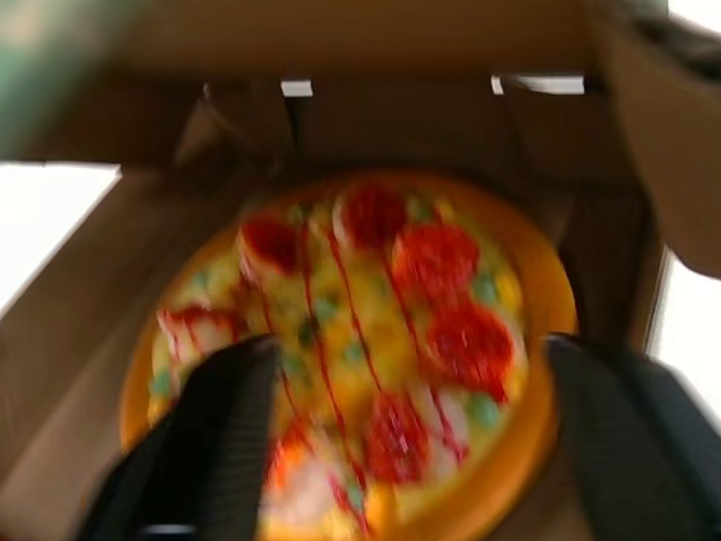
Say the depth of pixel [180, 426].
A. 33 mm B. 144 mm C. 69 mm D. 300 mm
C
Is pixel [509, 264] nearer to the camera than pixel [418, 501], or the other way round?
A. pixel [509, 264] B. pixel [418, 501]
B
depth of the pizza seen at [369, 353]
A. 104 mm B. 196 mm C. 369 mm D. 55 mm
B
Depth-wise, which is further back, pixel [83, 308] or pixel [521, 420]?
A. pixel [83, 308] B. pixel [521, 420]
A
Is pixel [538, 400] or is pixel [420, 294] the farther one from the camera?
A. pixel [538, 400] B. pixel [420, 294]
B
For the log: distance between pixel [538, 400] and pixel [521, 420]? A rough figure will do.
8 mm
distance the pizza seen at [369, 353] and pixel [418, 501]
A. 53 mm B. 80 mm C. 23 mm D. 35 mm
A
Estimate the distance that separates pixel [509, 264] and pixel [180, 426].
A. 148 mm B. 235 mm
A
